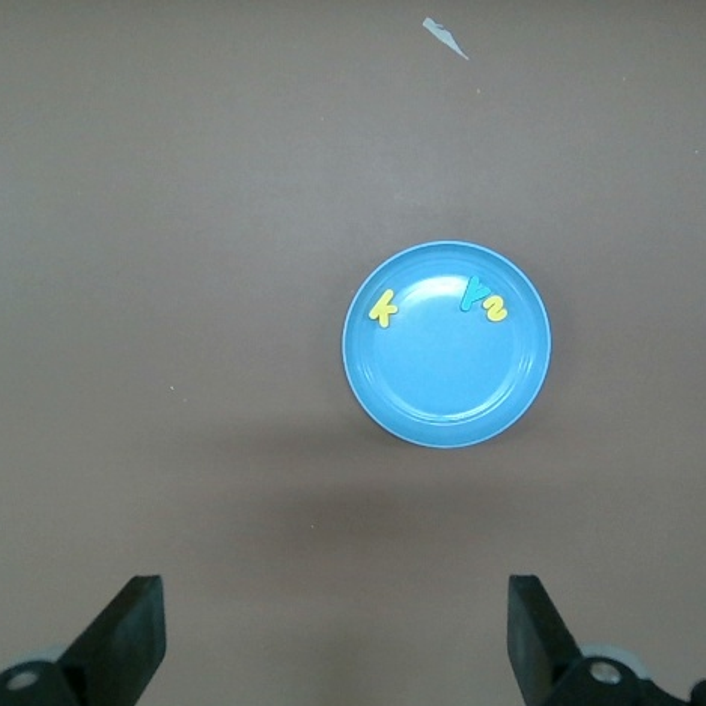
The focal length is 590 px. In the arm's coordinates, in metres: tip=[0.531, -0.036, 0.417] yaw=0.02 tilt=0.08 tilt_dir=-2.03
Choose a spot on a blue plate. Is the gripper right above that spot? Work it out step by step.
Blue plate: at (438, 380)
Where the gripper would land: (379, 366)
Error right in the picture: about 0.058 m
Error up in the picture: about -0.015 m
Picture right, in the arm's axes = (cos(yaw), sin(yaw)) = (cos(0.02), sin(0.02)) = (1.000, 0.020)
Picture up, in the arm's axes = (-sin(yaw), cos(yaw)) = (-0.020, 1.000)
Move = error right * picture right + error up * picture up = 0.058 * (1.000, 0.020) + (-0.015) * (-0.020, 1.000) = (0.058, -0.014) m
Goal = tip + move = (0.531, -0.036) + (0.058, -0.014) = (0.589, -0.050) m
Length of the move = sqrt(0.058^2 + (-0.014)^2) = 0.060 m
Lined up (within 0.02 m)? 0.060 >= 0.02, so no
